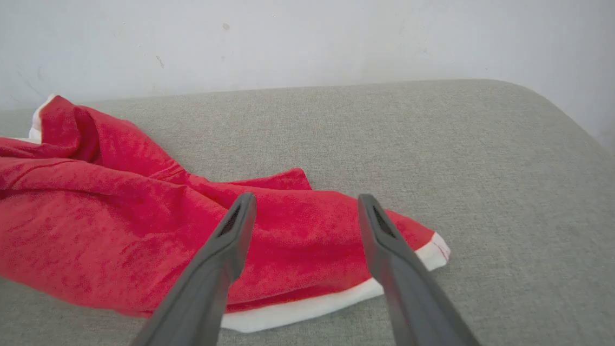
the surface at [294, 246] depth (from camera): 16 cm
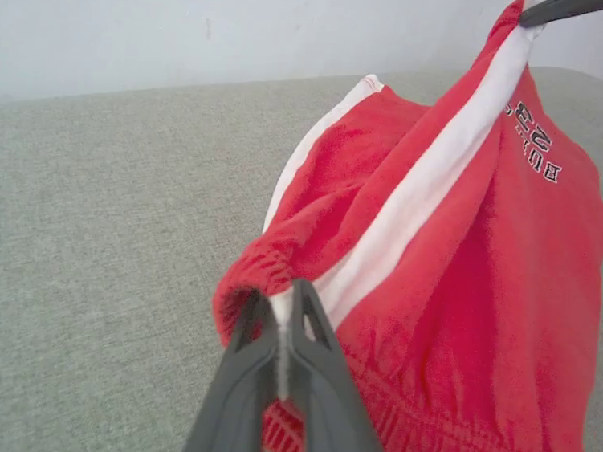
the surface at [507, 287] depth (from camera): 17 cm
